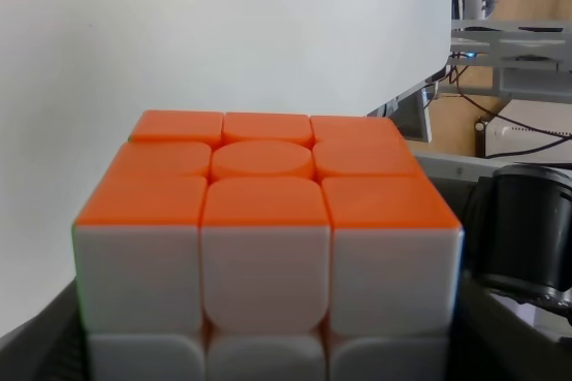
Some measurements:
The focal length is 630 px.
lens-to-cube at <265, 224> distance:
3.3 inches
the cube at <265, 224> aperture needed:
0.7 inches
